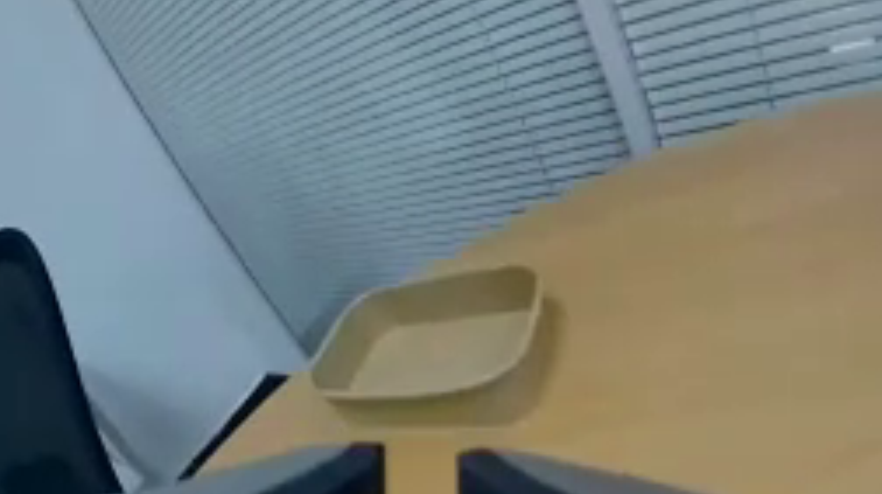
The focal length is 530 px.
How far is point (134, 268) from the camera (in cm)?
132.6
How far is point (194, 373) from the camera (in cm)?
141.6
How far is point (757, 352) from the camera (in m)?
0.28
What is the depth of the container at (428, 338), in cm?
45.4
